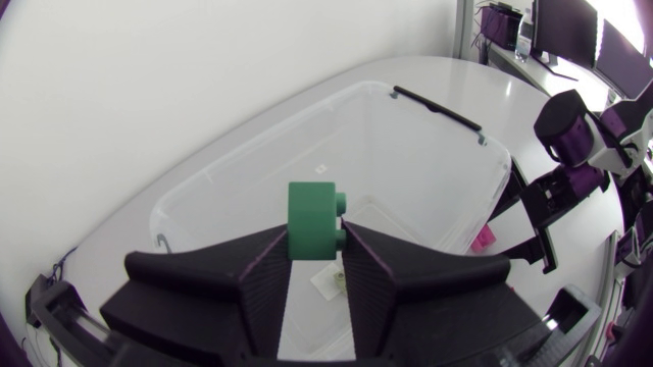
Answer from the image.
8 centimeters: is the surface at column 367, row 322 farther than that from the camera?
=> Nope.
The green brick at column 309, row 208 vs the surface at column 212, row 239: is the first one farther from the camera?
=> Nope.
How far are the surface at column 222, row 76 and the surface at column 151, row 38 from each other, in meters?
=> ~0.196 meters
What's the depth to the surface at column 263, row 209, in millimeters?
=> It's 242 millimeters away.
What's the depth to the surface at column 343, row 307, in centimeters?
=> 24.6 centimeters.
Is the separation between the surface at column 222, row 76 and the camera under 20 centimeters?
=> Nope.
